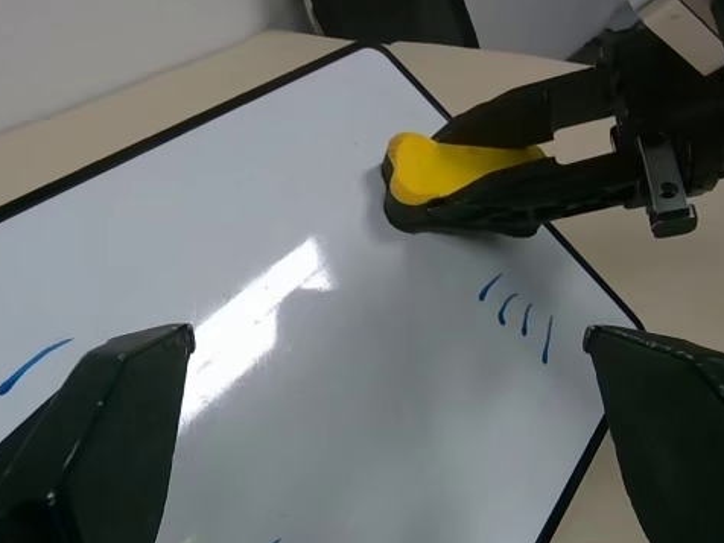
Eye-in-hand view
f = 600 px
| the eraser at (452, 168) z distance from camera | 23.0 centimetres |
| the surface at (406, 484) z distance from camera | 19.5 centimetres |
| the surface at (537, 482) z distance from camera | 22.1 centimetres |
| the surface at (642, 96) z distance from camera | 19.5 centimetres |
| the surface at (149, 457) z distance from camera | 8.1 centimetres |
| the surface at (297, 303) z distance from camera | 20.6 centimetres |
